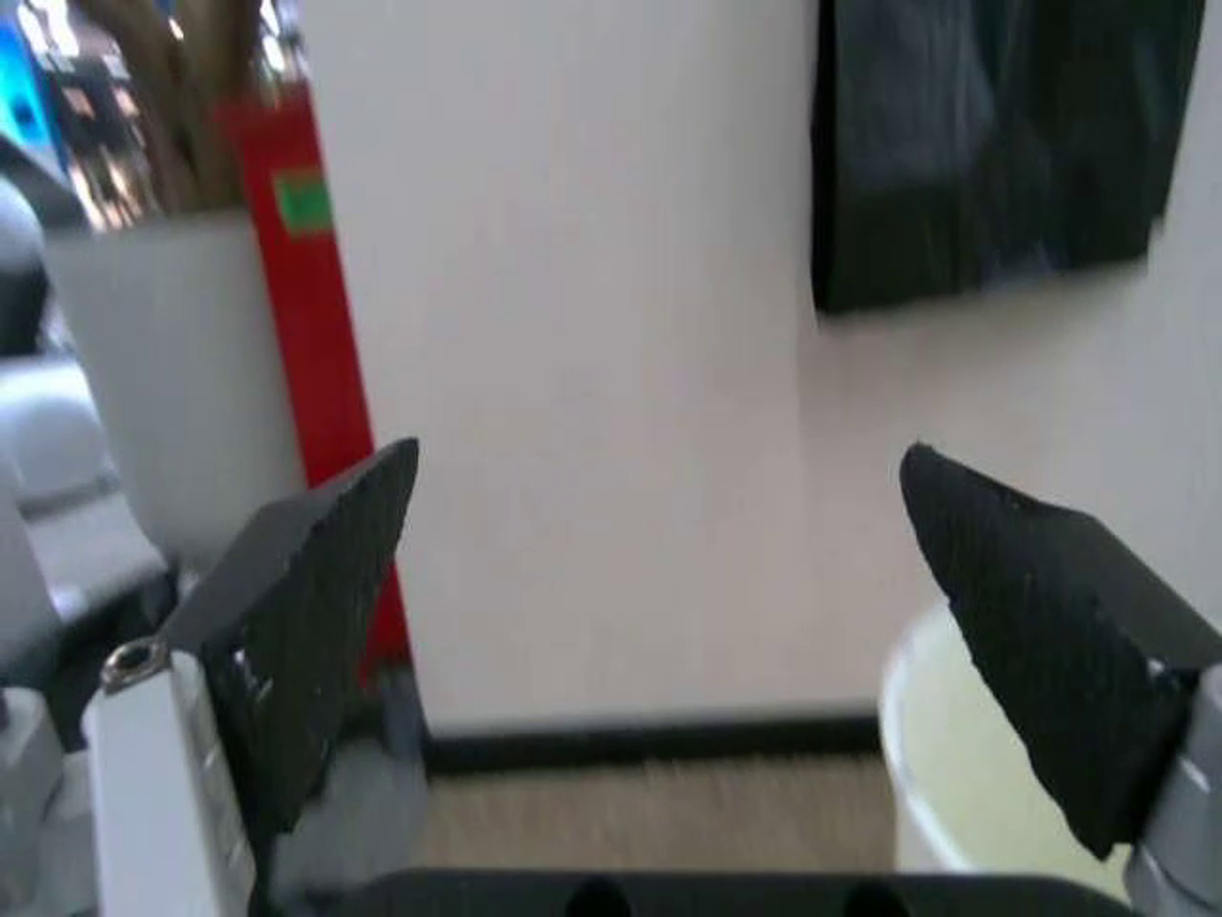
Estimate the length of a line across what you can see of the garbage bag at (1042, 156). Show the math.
Actual size ≈ 29.6 cm
Endpoints: (814, 156), (1175, 156)
Size in the image = 1175 − 814 = 361 px
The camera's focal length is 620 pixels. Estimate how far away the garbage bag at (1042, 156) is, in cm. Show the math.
Distance from the camera = focal length × actual size ÷ size in the image = 620 × 29.6 ÷ 361 = 50.8 cm
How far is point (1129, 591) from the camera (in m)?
0.081
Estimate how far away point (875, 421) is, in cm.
59.5
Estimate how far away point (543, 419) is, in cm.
62.0
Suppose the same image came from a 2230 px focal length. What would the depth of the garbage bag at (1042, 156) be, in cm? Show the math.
Distance from the camera = focal length × actual size ÷ size in the image = 2230 × 29.6 ÷ 361 = 182.8 cm
